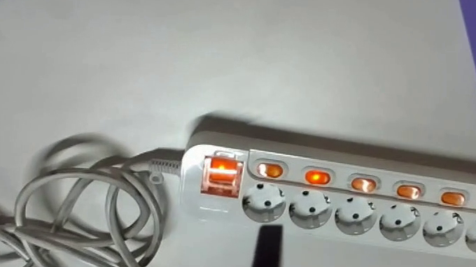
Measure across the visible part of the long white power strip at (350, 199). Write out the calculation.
True size ≈ 8.0 cm
Endpoints: (344, 240), (357, 156)
Size in pixels = √((357 - 344)² + (240 - 156)²) = 85 px
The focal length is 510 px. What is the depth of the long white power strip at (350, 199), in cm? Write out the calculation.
Distance from the camera = focal length · true size / size in pixels = 510 · 8.0 / 85 = 48.0 cm
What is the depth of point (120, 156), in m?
0.466
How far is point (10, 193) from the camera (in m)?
0.474
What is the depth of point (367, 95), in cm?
45.7
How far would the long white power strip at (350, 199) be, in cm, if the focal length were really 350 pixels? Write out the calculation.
Distance from the camera = focal length · true size / size in pixels = 350 · 8.0 / 85 = 32.9 cm
